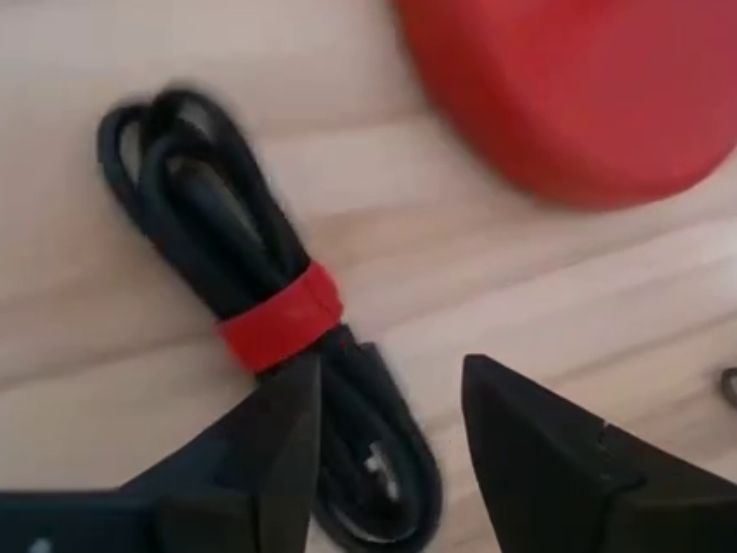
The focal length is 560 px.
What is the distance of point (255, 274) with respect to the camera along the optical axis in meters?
0.128

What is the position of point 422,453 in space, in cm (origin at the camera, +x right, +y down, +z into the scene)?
(1.4, 4.6, 14.5)

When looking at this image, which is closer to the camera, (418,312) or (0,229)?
(0,229)

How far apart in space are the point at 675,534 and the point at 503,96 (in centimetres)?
13.7

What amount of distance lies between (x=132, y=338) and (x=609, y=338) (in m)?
0.154

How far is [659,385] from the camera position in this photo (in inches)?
8.12

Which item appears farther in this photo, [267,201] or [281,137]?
[281,137]

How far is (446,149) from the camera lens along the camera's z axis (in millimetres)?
173

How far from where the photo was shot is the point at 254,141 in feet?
0.485

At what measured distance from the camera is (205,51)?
0.144m

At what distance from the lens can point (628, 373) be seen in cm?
20.0

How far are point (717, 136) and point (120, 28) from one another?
0.185 metres

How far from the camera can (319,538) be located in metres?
0.149

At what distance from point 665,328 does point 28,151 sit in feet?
0.689

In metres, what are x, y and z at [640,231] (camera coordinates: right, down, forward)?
(0.098, -0.016, 0.207)

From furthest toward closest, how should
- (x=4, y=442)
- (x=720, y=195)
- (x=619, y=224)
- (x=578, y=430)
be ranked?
1. (x=720, y=195)
2. (x=619, y=224)
3. (x=4, y=442)
4. (x=578, y=430)

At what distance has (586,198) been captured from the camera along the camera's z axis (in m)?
0.188

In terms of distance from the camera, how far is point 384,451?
0.460ft

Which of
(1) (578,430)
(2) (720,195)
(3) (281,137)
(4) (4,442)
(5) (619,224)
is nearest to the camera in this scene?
(1) (578,430)

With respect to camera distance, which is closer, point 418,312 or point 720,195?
point 418,312

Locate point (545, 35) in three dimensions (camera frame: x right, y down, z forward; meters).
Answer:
(0.049, -0.067, 0.160)

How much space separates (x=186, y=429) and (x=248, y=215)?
0.055m
